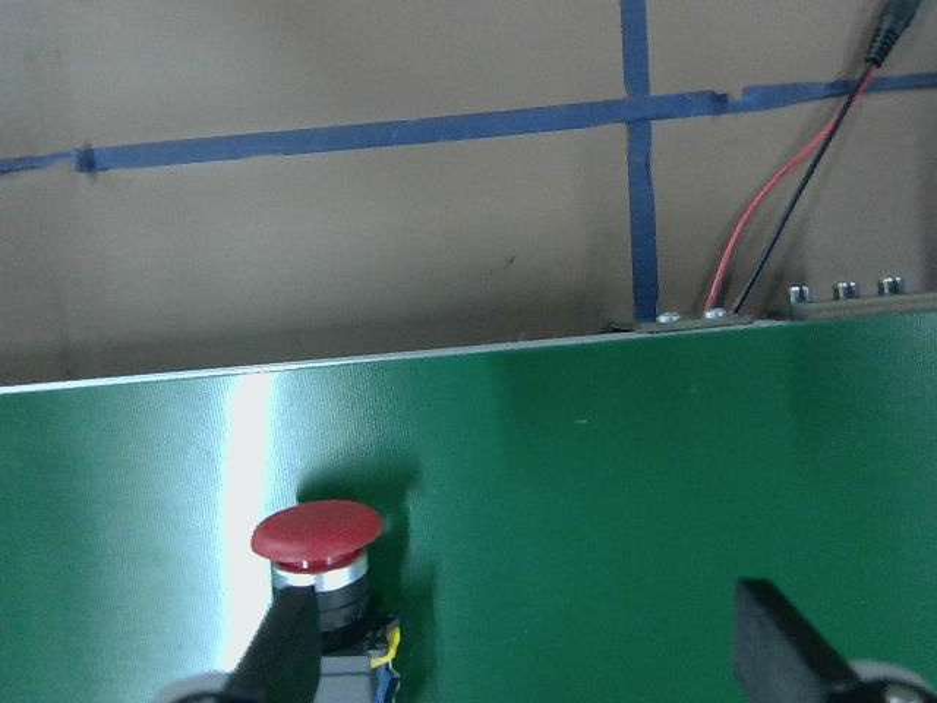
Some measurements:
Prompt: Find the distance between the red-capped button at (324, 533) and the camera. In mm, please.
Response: Approximately 207 millimeters.

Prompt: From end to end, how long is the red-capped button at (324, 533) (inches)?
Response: Approximately 1.5 inches.

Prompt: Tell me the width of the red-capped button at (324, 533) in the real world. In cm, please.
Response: Approximately 2.1 centimeters.

